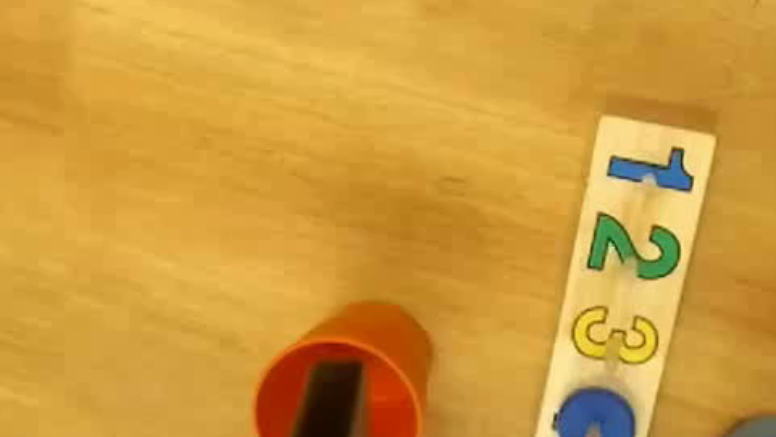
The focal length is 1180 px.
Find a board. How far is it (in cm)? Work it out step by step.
Pixel: (652, 158)
Edges: (559, 318), (671, 341)
Apparent size = √((671 − 559)² + (341 − 318)²) = 114 px
Real size ≈ 5.5 cm
Distance = focal length × real size ÷ apparent size = 1180 × 5.5 ÷ 114 = 56.9 cm
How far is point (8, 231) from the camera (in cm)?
61.0
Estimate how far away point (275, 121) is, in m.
0.572
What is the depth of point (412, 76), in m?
0.557
